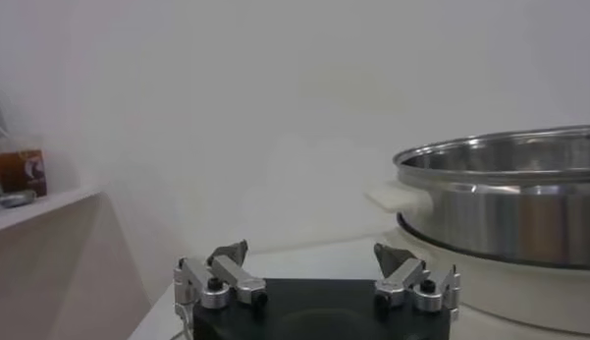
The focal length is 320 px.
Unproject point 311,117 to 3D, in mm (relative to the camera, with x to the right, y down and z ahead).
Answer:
(36, -111, 687)

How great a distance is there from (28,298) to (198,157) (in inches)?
20.66

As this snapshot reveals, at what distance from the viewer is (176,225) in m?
0.733

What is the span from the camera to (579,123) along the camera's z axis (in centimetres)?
67.9

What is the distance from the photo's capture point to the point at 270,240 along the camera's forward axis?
0.739 meters

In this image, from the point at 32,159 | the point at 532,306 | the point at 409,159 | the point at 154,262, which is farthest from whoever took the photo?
the point at 154,262

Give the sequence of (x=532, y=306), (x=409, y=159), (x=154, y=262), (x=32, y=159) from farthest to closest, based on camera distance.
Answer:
(x=154, y=262)
(x=32, y=159)
(x=409, y=159)
(x=532, y=306)

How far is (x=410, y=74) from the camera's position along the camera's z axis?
0.672 meters

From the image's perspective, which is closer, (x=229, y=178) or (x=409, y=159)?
(x=409, y=159)

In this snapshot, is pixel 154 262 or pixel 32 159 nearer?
pixel 32 159

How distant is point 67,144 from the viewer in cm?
69.6

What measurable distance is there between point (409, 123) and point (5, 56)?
848 mm

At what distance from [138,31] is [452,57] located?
0.647 m

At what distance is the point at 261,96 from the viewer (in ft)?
2.226

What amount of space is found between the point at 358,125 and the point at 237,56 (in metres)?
0.291

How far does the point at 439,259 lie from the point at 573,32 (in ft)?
2.199

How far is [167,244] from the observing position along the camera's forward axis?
0.741 metres

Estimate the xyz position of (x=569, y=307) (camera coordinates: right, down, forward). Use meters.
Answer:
(0.211, 0.105, 0.242)

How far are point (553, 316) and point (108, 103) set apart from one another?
2.551ft

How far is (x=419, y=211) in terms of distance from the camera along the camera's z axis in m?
0.307

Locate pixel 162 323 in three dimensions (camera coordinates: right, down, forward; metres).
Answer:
(-0.223, 0.259, 0.544)

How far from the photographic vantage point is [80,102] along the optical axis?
0.679 metres

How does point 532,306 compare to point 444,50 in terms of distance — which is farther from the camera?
point 444,50
